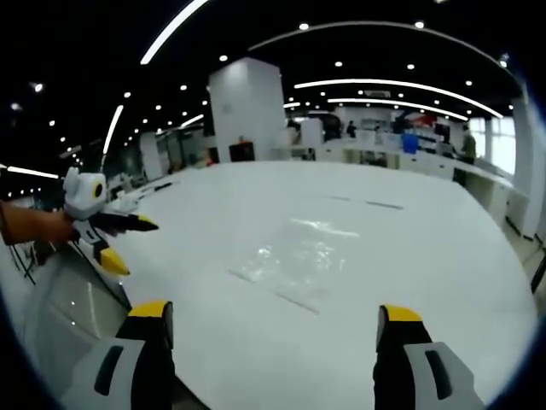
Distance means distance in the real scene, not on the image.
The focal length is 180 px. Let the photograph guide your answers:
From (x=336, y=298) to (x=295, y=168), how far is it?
880mm

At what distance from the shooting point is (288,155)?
115.96 inches

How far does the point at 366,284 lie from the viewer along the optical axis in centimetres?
23.3

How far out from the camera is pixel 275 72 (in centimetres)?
247.5

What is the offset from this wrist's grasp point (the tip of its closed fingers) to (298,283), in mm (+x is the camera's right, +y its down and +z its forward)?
(25, 44, 131)

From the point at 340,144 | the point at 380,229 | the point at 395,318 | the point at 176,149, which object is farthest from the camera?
the point at 176,149

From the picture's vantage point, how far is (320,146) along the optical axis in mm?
2284

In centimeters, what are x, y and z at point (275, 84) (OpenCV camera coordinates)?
(3.7, -234.6, 257.7)

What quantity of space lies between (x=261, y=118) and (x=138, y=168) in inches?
139.33

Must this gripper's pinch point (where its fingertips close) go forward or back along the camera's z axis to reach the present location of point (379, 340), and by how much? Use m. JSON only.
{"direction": "back", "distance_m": 0.061}

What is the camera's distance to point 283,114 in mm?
2886

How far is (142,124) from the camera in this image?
11.050ft

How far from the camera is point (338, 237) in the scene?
352mm

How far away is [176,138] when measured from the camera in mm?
4227

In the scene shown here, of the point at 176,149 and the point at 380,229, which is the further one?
the point at 176,149

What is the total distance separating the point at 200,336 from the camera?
181mm

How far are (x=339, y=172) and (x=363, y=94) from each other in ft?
17.58

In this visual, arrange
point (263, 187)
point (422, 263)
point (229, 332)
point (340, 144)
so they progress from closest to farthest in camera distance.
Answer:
1. point (229, 332)
2. point (422, 263)
3. point (263, 187)
4. point (340, 144)

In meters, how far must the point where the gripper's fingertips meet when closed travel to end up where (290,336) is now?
0.10

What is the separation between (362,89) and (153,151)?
630.3 cm

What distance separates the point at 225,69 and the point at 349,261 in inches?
128.38

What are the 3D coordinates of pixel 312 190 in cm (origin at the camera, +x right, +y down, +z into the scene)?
(14.0, -9.8, 63.7)

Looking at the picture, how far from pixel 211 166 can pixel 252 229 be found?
4.369 feet

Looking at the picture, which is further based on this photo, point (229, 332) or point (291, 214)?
point (291, 214)

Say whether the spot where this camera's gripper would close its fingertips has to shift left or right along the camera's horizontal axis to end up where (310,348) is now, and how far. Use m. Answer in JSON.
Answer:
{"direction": "right", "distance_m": 0.029}

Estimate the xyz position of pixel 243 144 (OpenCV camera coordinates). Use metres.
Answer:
(-0.445, -1.063, 2.475)

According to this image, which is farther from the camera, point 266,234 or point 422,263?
point 266,234
